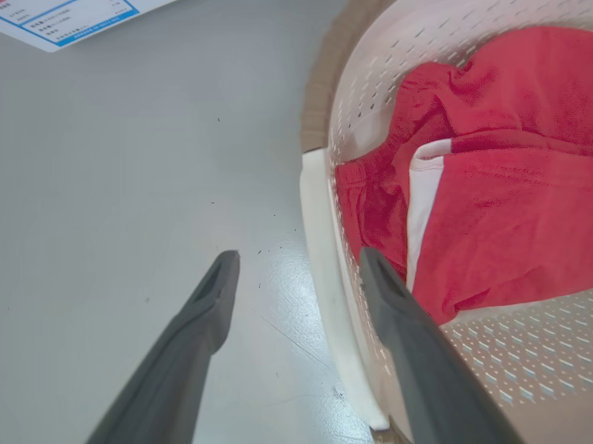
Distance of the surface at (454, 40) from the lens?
I'd say 17.2 cm.
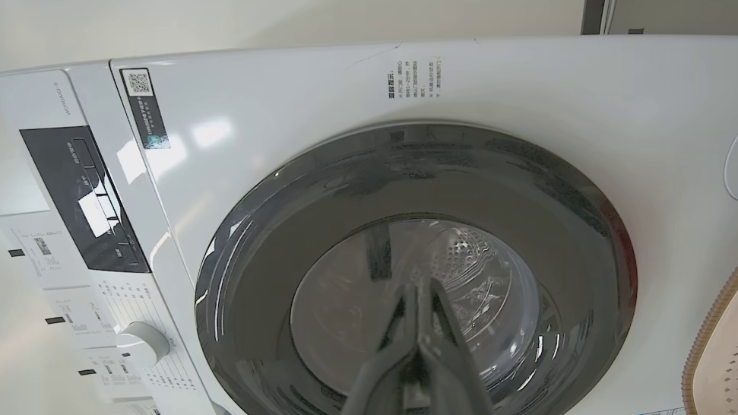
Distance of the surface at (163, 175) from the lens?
I'd say 37.2 cm.
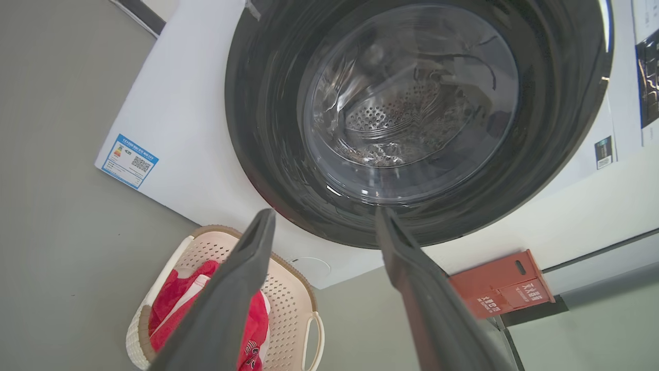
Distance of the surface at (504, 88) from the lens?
I'd say 32.6 cm.
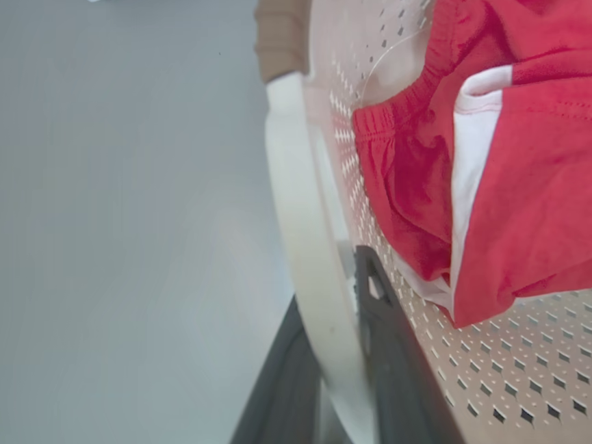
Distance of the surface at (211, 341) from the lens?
I'd say 31.4 cm.
